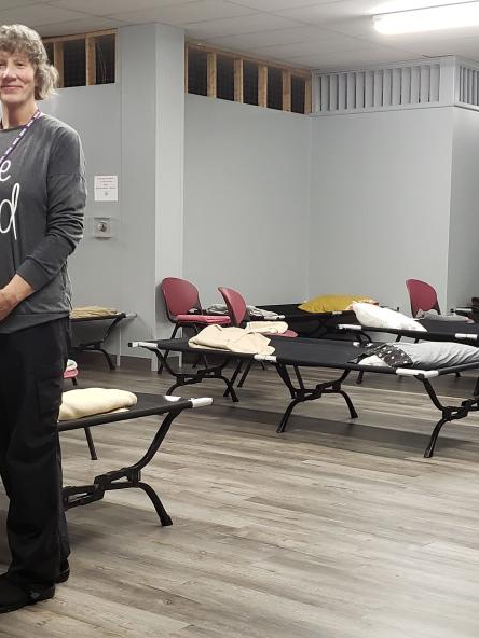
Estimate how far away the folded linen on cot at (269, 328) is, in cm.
733.2
